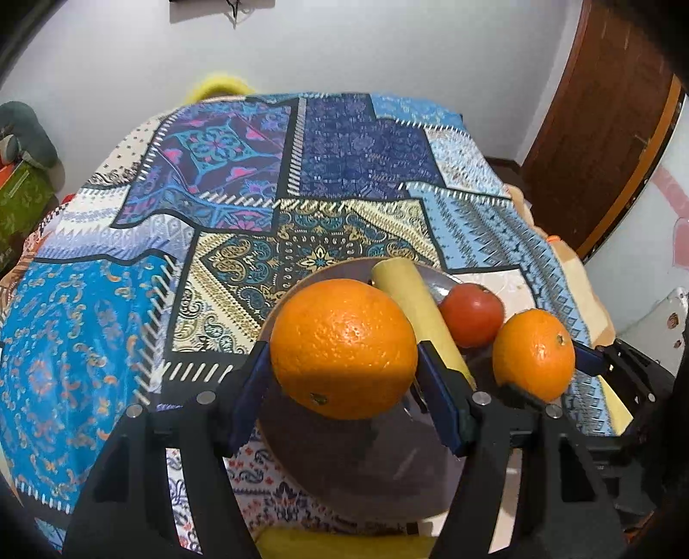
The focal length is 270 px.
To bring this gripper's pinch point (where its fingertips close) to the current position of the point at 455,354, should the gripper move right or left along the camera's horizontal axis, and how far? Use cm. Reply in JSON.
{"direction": "right", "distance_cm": 6.9}

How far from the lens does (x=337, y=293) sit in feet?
0.319

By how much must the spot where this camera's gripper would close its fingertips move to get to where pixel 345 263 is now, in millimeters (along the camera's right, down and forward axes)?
(0, -45, 76)

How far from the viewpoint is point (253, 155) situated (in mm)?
298

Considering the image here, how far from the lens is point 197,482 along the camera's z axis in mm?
40

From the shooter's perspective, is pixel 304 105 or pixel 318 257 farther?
pixel 304 105

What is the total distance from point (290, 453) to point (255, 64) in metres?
1.188

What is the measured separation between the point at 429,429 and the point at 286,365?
0.384 ft

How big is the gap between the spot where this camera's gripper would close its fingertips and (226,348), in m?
0.088

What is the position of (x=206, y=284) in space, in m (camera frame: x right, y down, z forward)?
(-0.112, 0.006, 0.192)

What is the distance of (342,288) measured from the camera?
99 mm

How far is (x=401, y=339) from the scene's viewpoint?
9.7 cm

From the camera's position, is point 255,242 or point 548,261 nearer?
point 255,242

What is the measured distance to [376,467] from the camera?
12.9cm

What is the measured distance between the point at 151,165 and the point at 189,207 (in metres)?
0.105

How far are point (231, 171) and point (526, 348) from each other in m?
0.323

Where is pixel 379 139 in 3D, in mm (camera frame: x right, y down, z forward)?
(49, -196, 340)

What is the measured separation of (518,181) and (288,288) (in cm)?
211.1

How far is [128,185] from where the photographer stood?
0.223m

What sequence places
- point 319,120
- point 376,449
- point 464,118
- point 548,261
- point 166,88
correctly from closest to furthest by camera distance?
point 376,449, point 548,261, point 319,120, point 166,88, point 464,118

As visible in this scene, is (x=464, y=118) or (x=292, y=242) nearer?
(x=292, y=242)

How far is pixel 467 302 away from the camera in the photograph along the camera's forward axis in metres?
0.164

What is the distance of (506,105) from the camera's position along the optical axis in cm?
122.7

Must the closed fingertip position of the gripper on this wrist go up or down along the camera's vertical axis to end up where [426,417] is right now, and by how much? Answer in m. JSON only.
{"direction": "down", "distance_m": 0.058}

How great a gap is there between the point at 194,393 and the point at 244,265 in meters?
0.111

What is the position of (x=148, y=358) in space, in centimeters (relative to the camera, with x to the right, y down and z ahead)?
(-13.8, 5.7, 14.2)

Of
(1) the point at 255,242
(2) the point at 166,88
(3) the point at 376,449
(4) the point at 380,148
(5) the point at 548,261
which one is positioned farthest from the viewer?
(2) the point at 166,88
